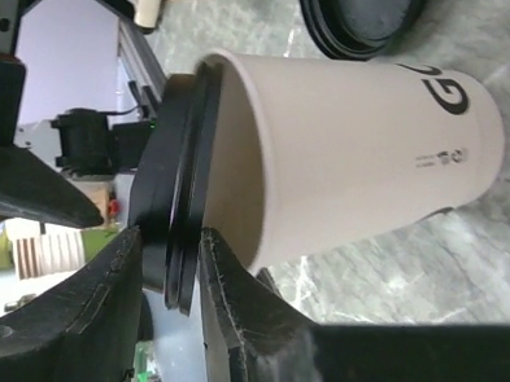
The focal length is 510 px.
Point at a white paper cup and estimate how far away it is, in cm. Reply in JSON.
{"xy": [336, 152], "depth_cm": 16.0}
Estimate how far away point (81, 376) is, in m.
0.078
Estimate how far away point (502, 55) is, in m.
0.196
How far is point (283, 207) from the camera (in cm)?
15.3
